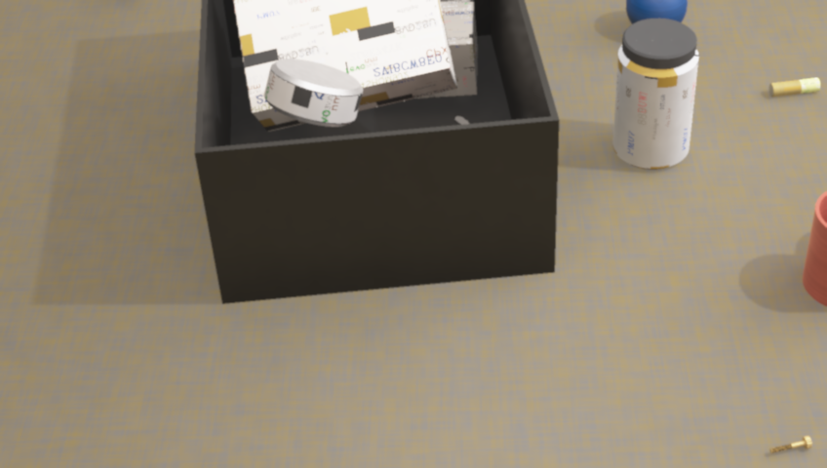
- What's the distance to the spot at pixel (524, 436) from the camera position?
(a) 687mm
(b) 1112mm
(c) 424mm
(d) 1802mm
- (b)
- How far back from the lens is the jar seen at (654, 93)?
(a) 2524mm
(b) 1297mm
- (b)
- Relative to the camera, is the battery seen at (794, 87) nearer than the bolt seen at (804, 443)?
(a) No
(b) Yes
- (a)
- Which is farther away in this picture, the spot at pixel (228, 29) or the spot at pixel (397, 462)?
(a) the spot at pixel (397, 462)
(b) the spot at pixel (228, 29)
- (b)
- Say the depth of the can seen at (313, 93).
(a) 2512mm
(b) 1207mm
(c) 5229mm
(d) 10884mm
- (b)
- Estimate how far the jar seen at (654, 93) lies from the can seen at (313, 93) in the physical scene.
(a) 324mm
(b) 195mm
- (a)
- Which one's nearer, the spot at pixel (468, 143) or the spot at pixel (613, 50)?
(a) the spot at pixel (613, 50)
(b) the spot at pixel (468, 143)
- (b)
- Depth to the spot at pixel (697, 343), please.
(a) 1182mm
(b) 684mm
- (a)
